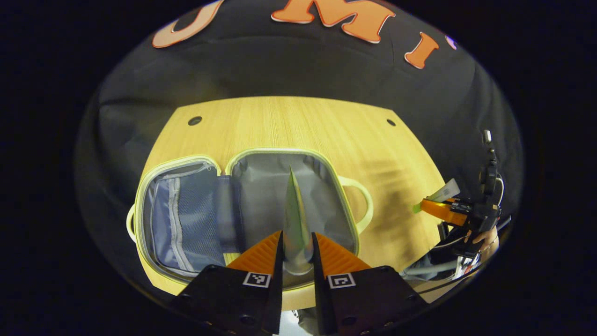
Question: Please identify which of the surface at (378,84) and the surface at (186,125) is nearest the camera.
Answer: The surface at (186,125).

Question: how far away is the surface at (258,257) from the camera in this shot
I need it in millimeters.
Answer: 90 millimeters.

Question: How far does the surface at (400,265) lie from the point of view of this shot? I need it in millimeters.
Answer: 217 millimeters.

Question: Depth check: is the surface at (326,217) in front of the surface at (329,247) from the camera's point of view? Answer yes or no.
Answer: No.

